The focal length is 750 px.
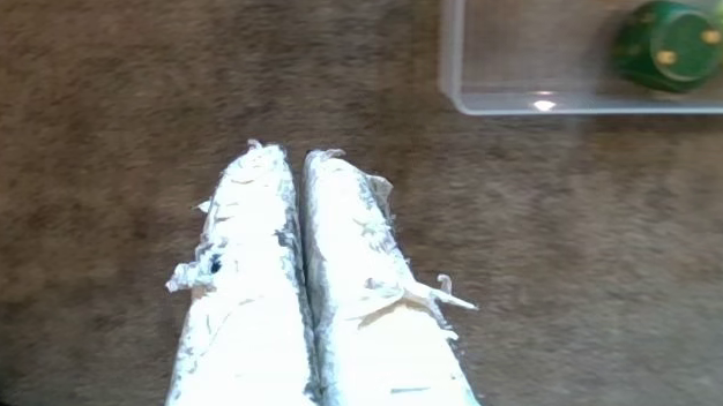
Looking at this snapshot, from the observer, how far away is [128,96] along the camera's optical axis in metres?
0.530

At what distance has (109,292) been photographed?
1.802ft

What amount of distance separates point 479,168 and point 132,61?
27.0 cm

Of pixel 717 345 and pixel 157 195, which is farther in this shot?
pixel 717 345

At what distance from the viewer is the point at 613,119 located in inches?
23.24

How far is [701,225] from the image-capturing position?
2.015 ft

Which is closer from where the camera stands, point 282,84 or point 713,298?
point 282,84

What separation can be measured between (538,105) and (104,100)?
312mm

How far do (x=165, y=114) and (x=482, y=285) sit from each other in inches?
10.77

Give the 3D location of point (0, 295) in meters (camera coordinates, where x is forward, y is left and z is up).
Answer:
(0.537, 0.280, -0.073)

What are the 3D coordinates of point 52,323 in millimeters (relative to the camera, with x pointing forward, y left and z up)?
(546, 241, -95)

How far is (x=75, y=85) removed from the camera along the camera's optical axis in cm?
52.3

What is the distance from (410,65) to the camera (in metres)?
0.559

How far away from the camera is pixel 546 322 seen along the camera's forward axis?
607 millimetres

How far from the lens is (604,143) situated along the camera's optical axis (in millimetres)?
592

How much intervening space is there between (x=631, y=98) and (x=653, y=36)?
0.211 ft

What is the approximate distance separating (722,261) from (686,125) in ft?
0.362

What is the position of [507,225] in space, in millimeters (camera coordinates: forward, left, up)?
(589, -106, -18)

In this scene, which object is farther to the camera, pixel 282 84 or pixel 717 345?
pixel 717 345

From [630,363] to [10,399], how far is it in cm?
49.0

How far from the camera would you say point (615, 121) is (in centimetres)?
59.0
